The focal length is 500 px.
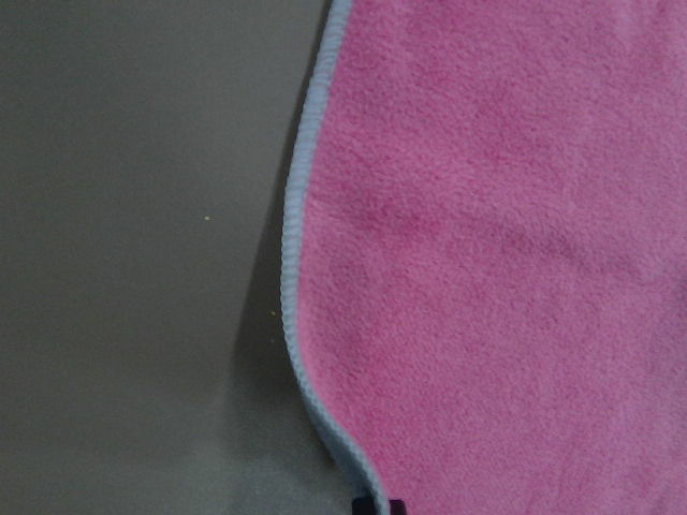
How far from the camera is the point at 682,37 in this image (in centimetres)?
20.0

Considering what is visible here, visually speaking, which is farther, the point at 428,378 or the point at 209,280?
the point at 428,378

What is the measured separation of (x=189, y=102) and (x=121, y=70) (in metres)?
0.019

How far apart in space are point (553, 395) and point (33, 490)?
6.99 inches

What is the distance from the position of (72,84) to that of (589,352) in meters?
0.200

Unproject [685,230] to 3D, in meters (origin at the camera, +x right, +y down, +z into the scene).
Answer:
(0.144, -0.012, 0.210)

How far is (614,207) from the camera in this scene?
194 mm

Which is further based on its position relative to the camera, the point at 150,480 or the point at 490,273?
the point at 490,273

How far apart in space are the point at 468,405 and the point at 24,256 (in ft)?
0.490

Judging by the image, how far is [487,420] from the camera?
0.602 ft

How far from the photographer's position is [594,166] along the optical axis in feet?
0.620

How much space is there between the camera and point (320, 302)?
0.162m

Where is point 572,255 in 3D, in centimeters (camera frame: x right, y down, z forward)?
(8.6, -0.1, 18.8)

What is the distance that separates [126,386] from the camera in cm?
14.7

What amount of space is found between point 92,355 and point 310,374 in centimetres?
6.5

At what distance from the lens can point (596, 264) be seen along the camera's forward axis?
19.2 cm

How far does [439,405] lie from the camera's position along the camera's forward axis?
0.177 meters

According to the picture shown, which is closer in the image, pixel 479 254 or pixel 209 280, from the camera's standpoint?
pixel 209 280

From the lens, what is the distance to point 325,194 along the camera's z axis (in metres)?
0.158

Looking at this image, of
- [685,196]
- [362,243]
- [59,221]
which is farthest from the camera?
[685,196]

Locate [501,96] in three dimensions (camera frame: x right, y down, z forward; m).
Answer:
(0.055, -0.056, 0.172)

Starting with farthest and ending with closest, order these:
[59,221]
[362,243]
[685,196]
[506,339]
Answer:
[685,196] → [506,339] → [362,243] → [59,221]

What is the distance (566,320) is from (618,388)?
0.137 ft
